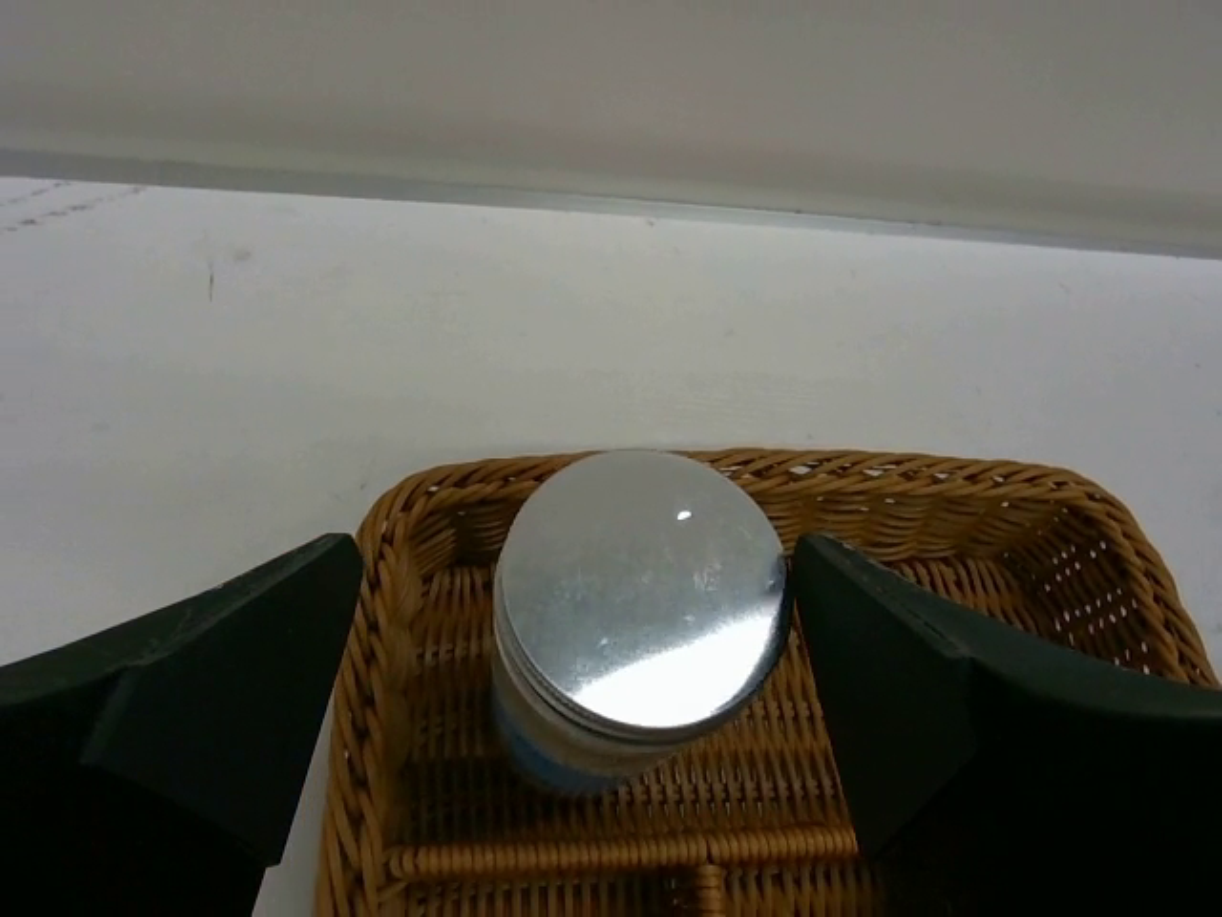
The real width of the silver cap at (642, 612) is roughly 5.5 cm.
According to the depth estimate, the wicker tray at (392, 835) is 21.3 cm from the camera.
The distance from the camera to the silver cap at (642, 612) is 14.0 cm.
